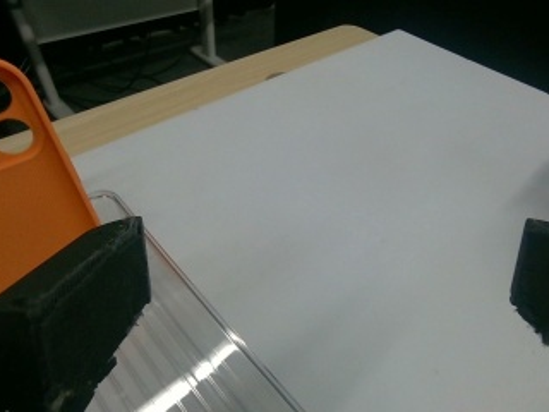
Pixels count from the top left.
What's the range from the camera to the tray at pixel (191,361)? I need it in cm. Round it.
It's about 22 centimetres away.
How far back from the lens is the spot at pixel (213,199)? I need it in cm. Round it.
I'd estimate 32 centimetres.
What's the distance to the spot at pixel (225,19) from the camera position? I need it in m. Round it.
Approximately 2.24 metres.
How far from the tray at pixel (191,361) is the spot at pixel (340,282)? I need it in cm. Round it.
Just about 11 centimetres.
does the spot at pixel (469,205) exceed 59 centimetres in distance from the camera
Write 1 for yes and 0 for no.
0
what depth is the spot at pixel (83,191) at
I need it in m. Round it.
Roughly 0.20 metres from the viewpoint.
